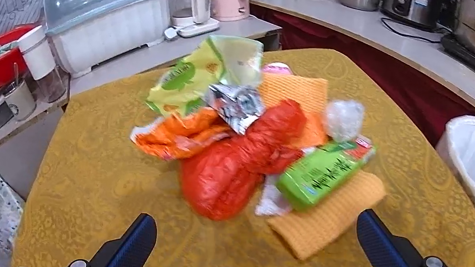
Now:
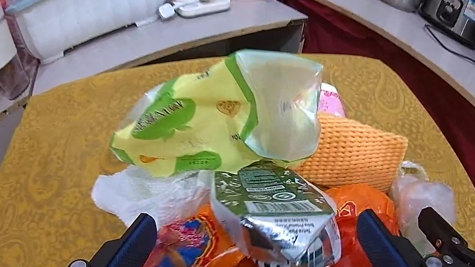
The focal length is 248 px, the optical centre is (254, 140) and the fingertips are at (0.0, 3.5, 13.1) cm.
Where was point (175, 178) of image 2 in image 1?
[186, 117]
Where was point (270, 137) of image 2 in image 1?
[231, 79]
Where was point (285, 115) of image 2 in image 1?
[239, 68]
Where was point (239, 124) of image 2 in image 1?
[217, 76]
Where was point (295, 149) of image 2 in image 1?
[245, 82]
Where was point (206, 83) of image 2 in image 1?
[198, 54]
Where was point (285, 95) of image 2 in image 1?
[238, 57]
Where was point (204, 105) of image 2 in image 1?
[199, 67]
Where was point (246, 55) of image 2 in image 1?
[214, 38]
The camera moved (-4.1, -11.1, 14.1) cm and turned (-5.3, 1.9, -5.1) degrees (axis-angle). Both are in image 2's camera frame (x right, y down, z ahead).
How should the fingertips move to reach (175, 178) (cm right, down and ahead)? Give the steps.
Same point in image 1: (186, 117)
Lens distortion: small
Without the rotation = (186, 117) rotated by (5.3, -1.9, 5.1) degrees = (179, 87)
Parallax in y = 87 - 178 = -91 px
Pixels from centre = 87 - 140 = -53 px
Depth = (focal length * move down - pixels from centre * move ahead) / parallax = (248 * (-11.1) - (-53) * 14.1) / (-91) = (-2752.8 - (-747.3)) / (-91) = -2005.5 / (-91) = 22.0 cm
Right of the camera: about -7.4 cm
Down from the camera: about 3.5 cm
Offset = (right, down, depth) - fingertips = (-7.4, 3.5, 22.0) - (0.0, 3.5, 13.1) = (-7.4, 0.0, 8.9) cm
Would closing now pinch that exact spot? no
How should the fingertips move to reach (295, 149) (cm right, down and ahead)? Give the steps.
Same point in image 1: (245, 82)
Lens distortion: small
Without the rotation = (245, 82) rotated by (5.3, -1.9, 5.1) degrees = (243, 56)
Parallax in y = 56 - 149 = -93 px
Pixels from centre = 56 - 140 = -84 px
Depth = (focal length * move down - pixels from centre * move ahead) / parallax = (248 * (-11.1) - (-84) * 14.1) / (-93) = (-2752.8 - (-1184.4)) / (-93) = -1568.4 / (-93) = 16.9 cm
Right of the camera = (x - centre x) * depth / focal length = (295 - 254) * 16.9 / 248 = 2.8 cm
Down from the camera = (y - centre y) * depth / focal length = (149 - 140) * 16.9 / 248 = 0.6 cm
Offset = (right, down, depth) - fingertips = (2.8, 0.6, 16.9) - (0.0, 3.5, 13.1) = (2.8, -2.9, 3.8) cm
Would closing now pinch that exact spot? no
